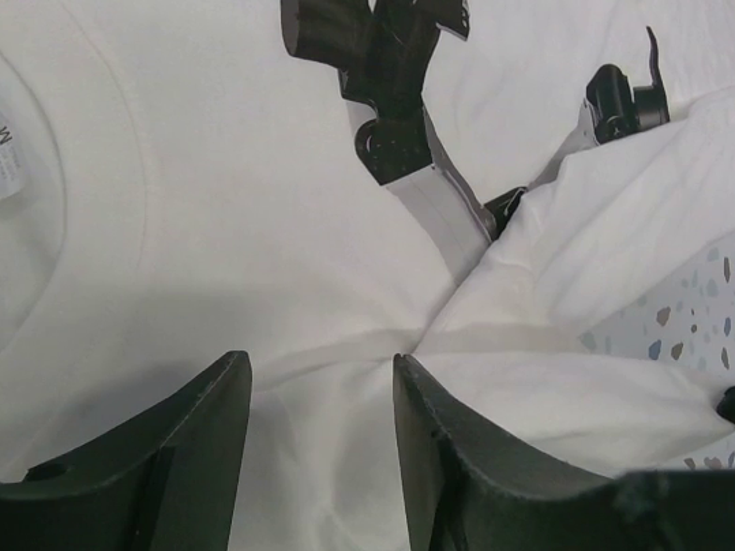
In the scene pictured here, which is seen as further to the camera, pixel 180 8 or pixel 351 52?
pixel 351 52

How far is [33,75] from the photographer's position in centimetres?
14.5

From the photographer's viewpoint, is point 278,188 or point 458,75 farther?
point 458,75

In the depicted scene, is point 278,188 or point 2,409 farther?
point 278,188

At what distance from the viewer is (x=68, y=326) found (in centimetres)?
14.9

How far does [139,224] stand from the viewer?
162mm

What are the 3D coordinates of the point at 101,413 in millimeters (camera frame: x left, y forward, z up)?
(79, 154, -41)

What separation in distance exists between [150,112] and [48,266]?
0.06 m

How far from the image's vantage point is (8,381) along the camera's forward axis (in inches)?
5.51

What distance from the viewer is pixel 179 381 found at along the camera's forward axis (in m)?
0.17

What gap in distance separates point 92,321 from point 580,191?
25.0 cm

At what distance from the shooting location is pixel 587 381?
0.21 m

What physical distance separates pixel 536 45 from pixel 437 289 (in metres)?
0.15

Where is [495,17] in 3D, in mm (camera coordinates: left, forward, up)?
(-64, 269, 130)

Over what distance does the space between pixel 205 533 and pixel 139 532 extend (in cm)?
3.5

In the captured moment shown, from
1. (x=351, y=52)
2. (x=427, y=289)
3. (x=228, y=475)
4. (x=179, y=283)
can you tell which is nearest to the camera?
(x=228, y=475)

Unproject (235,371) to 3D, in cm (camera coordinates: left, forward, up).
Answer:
(3.2, 12.5, -2.3)

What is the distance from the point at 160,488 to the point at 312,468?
0.12 m

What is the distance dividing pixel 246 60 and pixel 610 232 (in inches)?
9.51

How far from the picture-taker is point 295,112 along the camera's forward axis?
19.7 cm

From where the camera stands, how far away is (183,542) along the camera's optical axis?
0.276 feet

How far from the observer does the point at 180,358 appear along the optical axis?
16.8cm

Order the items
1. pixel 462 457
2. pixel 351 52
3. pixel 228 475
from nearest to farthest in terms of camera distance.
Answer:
pixel 462 457 < pixel 228 475 < pixel 351 52
